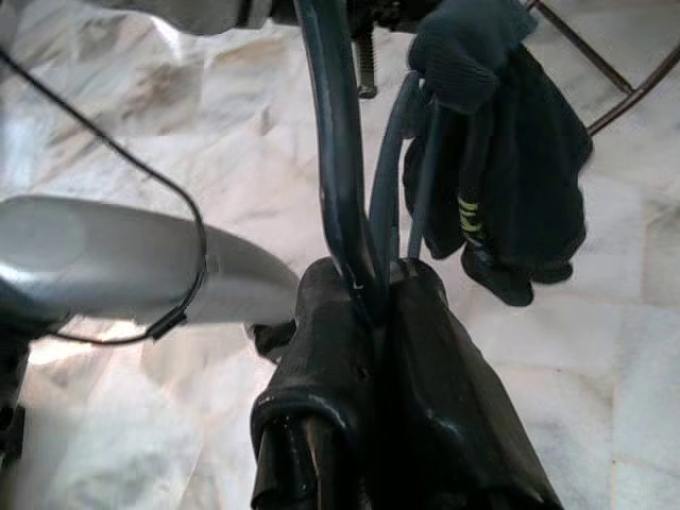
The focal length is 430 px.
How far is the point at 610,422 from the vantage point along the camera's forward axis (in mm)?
708

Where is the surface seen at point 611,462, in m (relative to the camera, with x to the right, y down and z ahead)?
(0.434, 0.339, 0.683)

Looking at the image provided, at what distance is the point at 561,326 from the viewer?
79.4cm

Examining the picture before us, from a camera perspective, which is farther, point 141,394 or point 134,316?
point 141,394

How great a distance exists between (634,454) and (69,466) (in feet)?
3.548

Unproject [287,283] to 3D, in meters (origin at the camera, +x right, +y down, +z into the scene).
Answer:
(-0.055, 0.033, 0.443)

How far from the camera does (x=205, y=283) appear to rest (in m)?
0.349

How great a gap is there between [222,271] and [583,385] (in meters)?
0.682

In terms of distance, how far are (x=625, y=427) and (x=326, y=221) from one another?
0.840 m

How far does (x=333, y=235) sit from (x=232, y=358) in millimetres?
925

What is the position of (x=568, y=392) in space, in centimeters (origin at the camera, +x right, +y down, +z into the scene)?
(39.8, 24.6, 74.2)

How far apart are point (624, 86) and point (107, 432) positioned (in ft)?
4.200

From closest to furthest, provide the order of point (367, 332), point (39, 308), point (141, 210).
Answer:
point (367, 332)
point (39, 308)
point (141, 210)

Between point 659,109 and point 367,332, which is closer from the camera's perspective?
point 367,332

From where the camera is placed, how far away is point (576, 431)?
2.339 ft

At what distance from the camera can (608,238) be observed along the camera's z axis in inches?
33.51

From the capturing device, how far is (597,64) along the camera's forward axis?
0.863 metres

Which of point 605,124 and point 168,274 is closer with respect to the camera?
point 168,274

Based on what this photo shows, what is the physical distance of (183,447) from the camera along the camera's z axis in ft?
2.848

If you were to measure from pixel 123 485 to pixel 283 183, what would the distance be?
762mm

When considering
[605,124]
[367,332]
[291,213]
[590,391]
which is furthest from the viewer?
[291,213]

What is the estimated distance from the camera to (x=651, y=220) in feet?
2.777

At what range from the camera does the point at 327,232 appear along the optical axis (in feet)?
0.221
